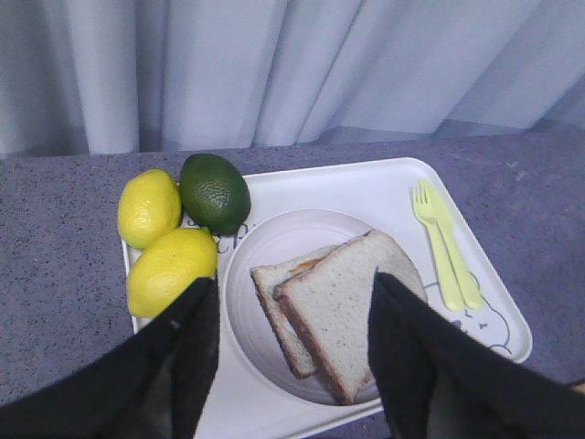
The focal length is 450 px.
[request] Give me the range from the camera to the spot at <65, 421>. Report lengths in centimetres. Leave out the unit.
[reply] 6.0
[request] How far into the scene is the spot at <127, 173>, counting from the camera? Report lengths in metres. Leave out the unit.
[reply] 0.468
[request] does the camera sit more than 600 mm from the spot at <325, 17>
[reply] No.
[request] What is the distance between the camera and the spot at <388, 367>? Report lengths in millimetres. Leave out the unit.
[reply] 102
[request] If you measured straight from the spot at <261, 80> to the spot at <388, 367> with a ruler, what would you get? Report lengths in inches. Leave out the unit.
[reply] 14.4
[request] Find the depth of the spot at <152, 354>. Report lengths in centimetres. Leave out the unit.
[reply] 7.7
